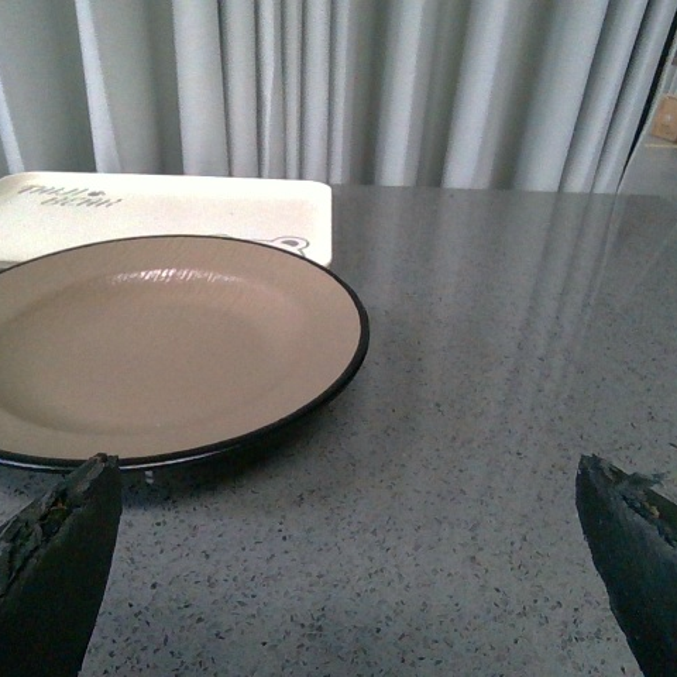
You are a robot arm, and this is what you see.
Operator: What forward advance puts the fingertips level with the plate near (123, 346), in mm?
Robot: Roughly 201 mm.
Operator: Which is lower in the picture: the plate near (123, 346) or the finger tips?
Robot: The finger tips.
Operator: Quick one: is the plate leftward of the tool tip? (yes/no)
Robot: Yes.
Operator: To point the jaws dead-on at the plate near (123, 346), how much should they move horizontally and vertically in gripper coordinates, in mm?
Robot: 104 mm left, then 91 mm down.
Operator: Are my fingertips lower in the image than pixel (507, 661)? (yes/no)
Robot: No.
